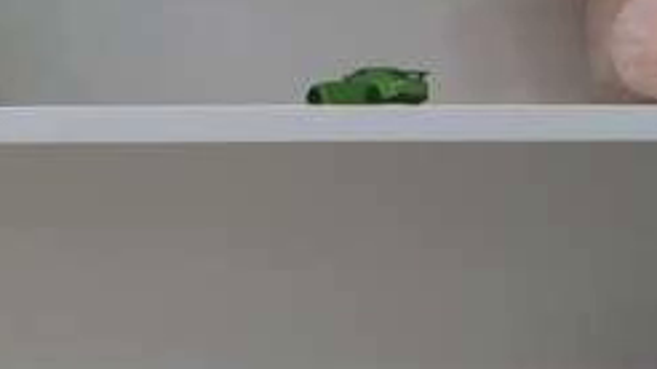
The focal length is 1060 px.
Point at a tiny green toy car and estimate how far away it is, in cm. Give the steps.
Pixel: (369, 84)
Opposite edges: (316, 85), (425, 85)
Apparent span = 425 − 316 = 109 px
Actual span ≈ 6.9 cm
Distance from the camera = focal length × actual span ÷ apparent span = 1060 × 6.9 ÷ 109 = 67.1 cm
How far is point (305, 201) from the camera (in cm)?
77.8
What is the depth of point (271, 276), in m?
0.780
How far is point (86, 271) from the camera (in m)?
0.771
